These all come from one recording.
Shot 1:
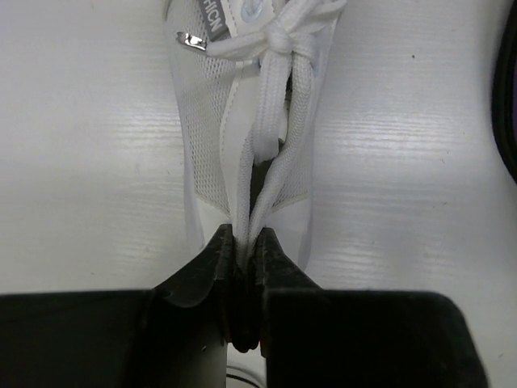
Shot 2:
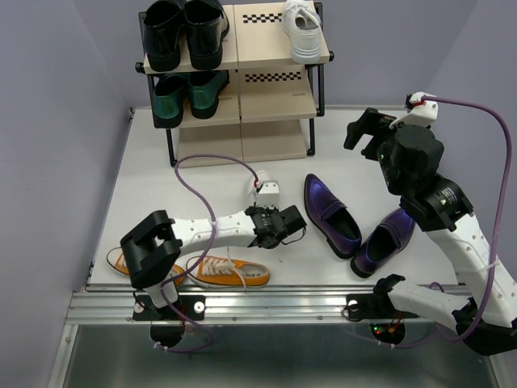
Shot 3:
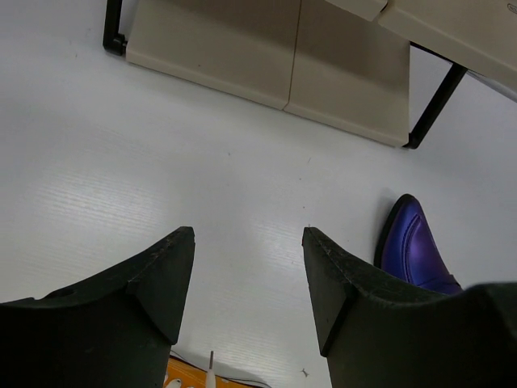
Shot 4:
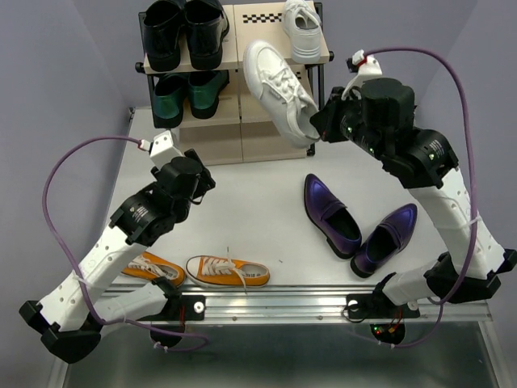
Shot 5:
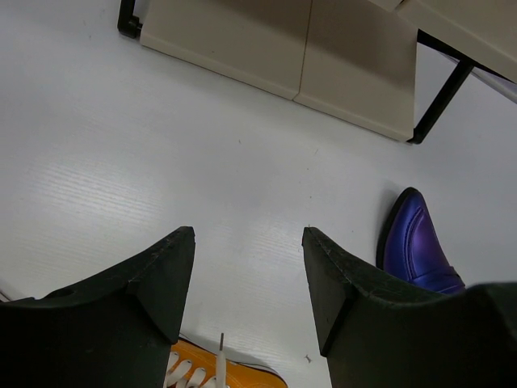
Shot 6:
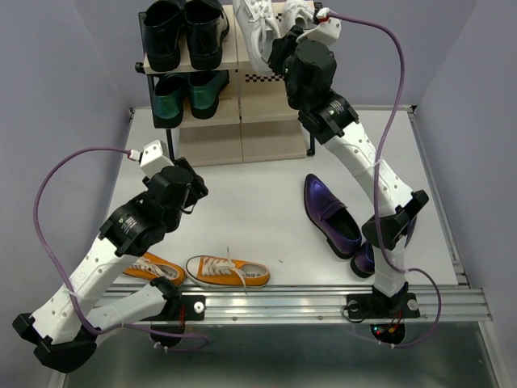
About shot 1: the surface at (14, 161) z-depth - 21.8 cm
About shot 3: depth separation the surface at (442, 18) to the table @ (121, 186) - 9.1 cm
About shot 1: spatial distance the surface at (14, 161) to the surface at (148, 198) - 9.9 cm
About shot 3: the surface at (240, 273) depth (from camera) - 42.9 cm
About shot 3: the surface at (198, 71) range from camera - 42.5 cm
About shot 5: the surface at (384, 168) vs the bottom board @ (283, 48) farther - The surface at (384, 168)
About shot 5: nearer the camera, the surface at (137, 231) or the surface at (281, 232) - The surface at (137, 231)
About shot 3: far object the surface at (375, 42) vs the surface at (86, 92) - The surface at (375, 42)
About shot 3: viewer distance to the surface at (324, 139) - 51.2 cm
